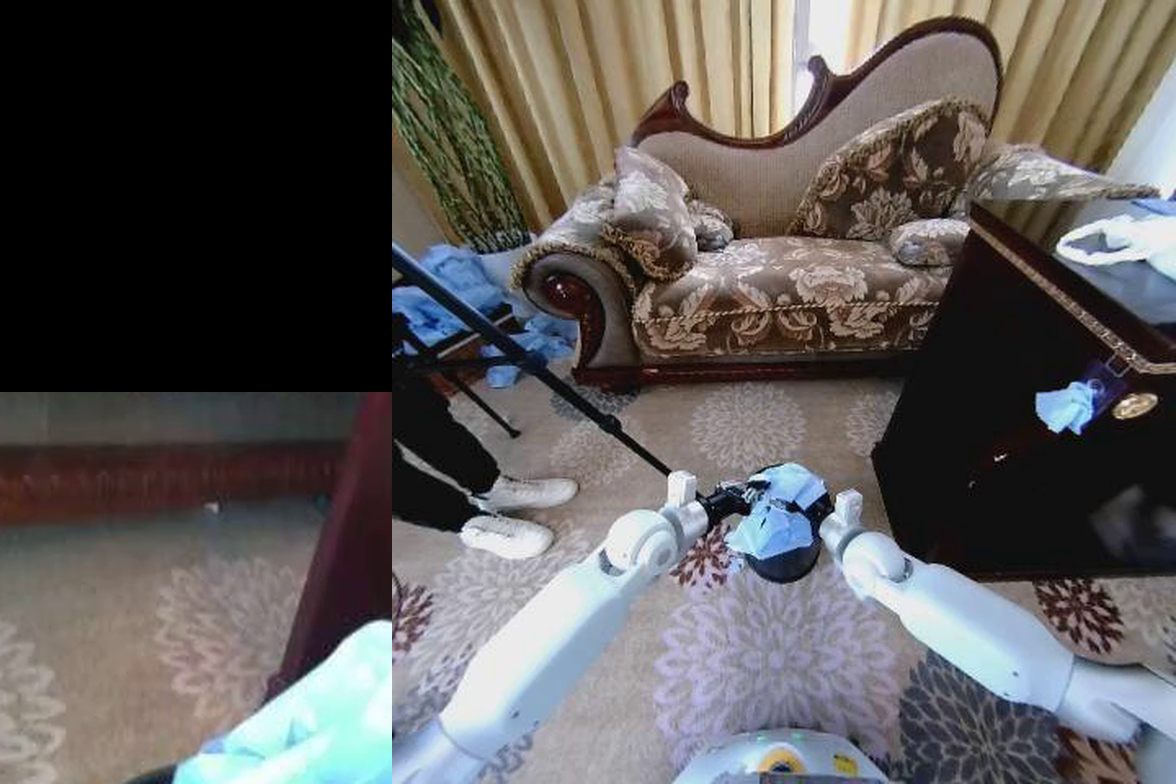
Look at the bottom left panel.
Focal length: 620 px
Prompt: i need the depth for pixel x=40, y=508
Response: The z-distance from the camera to pixel x=40, y=508 is 89.3 cm.

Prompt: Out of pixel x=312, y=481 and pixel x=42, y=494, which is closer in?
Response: Comparing pixel x=312, y=481 with pixel x=42, y=494, the nearer to the camera is pixel x=42, y=494.

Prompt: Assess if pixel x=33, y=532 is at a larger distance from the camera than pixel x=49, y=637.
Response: Yes

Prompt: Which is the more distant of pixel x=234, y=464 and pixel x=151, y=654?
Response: Comparing pixel x=234, y=464 with pixel x=151, y=654, the object at greater depth is pixel x=234, y=464.

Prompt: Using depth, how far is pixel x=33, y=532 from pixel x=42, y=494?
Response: The direct distance between pixel x=33, y=532 and pixel x=42, y=494 works out to 15.5 cm.

